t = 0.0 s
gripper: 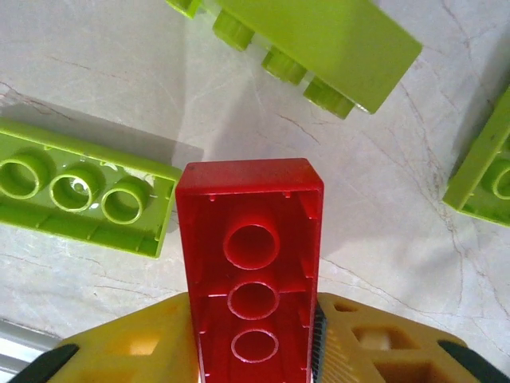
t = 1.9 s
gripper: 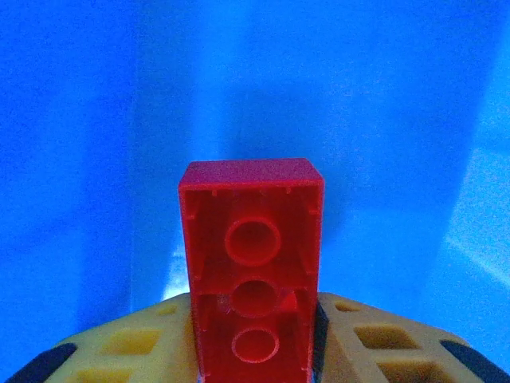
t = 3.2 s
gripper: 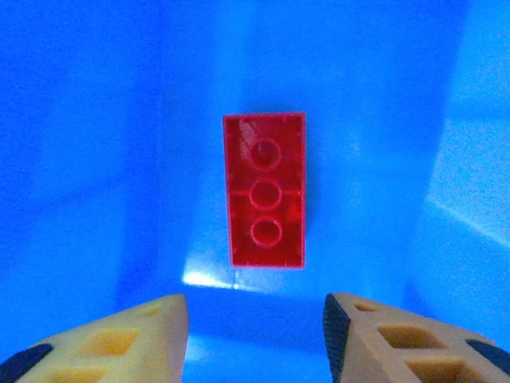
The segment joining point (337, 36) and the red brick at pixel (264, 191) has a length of 6.9 centimeters.
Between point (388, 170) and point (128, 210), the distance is 11.6 centimeters.
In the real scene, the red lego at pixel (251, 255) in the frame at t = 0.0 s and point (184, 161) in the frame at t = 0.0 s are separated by 4.9 centimeters, point to point.
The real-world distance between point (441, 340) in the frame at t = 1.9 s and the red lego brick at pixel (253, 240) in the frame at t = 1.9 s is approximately 4.5 centimeters.
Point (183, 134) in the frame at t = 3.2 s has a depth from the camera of 14.7 centimeters.
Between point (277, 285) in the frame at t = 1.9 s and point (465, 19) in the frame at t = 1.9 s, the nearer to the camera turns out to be point (277, 285) in the frame at t = 1.9 s.
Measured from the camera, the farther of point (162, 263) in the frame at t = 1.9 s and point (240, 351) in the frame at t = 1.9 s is point (162, 263) in the frame at t = 1.9 s.
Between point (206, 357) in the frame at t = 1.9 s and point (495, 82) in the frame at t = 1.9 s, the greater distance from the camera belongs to point (495, 82) in the frame at t = 1.9 s.
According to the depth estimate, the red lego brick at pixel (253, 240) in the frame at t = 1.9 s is 7.8 centimeters from the camera.
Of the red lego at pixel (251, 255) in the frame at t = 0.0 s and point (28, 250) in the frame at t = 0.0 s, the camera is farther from point (28, 250) in the frame at t = 0.0 s.
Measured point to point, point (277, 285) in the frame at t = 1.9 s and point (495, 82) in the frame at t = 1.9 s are 10.2 centimeters apart.
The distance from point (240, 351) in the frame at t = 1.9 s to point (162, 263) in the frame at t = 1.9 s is 6.4 centimeters.
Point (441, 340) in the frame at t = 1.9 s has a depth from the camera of 6.2 centimeters.
